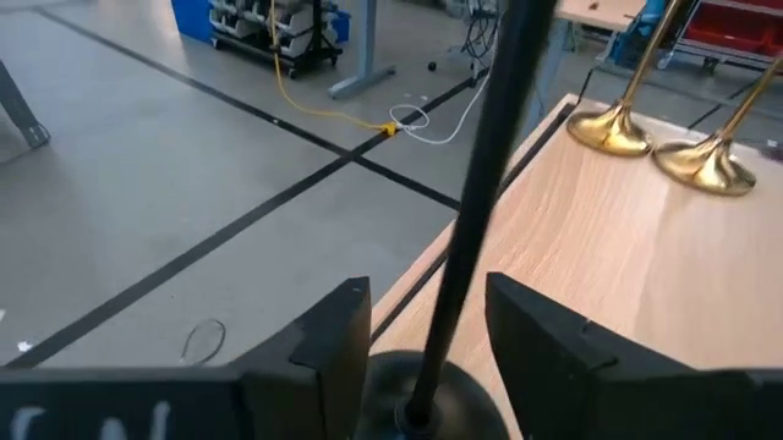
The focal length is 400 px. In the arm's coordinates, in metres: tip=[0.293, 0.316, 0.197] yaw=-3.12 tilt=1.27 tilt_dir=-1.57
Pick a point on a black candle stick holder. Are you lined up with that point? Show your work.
Black candle stick holder: at (491, 183)
Going straight down, the gripper lands at: (418, 376)
Error right in the image ≈ 0.001 m
Error up in the image ≈ -0.027 m (as if seen from straight overhead; perspective puts the point's pixel above the landing spot)
Image right, in the arm's axes = (cos(yaw), sin(yaw)) = (cos(-3.12), sin(-3.12)) = (-1.000, -0.022)
Image up, in the arm's axes = (-sin(yaw), cos(yaw)) = (0.022, -1.000)
Move = error right * image right + error up * image up = 0.001 * (-1.000, -0.022) + (-0.027) * (0.022, -1.000) = (-0.002, 0.027) m
Target = tip + move = (0.293, 0.316) + (-0.002, 0.027) = (0.291, 0.343) m
Length of the move = sqrt((-0.002)^2 + 0.027^2) = 0.027 m
Lined up (within 0.02 m)? 0.027 >= 0.02, so no
